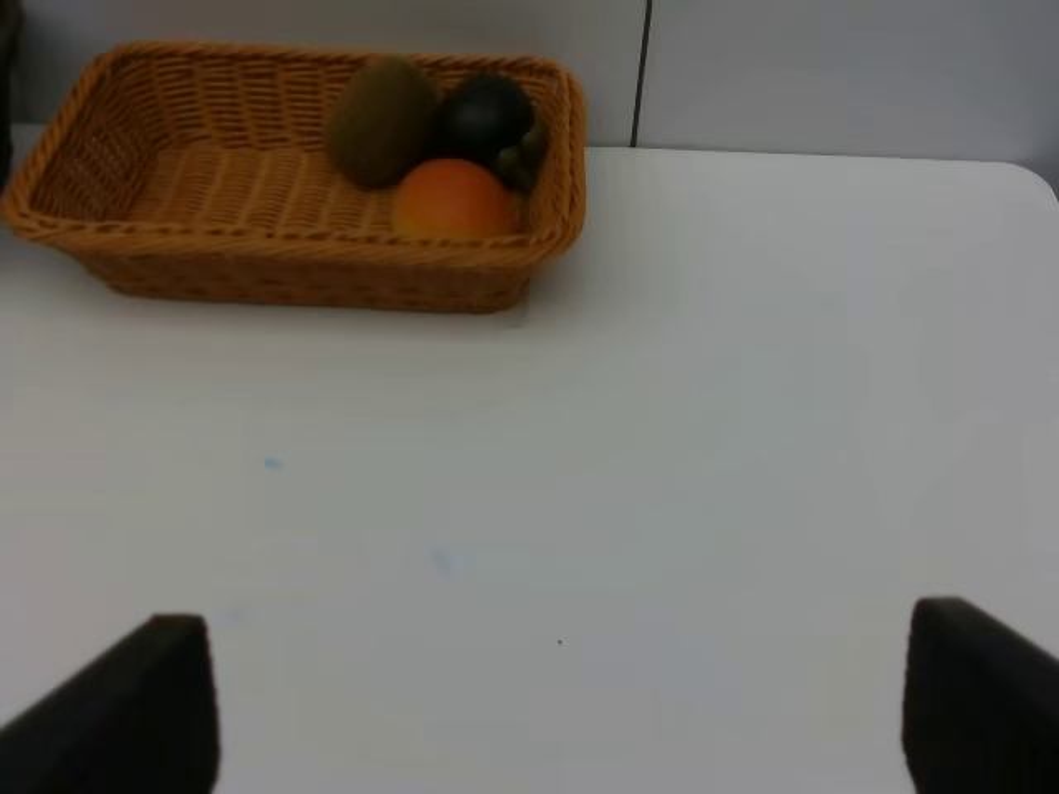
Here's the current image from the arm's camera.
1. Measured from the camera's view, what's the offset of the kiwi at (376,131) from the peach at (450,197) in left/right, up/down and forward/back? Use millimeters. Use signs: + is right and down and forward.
(-48, -49, 43)
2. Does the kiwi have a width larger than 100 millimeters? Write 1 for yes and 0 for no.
0
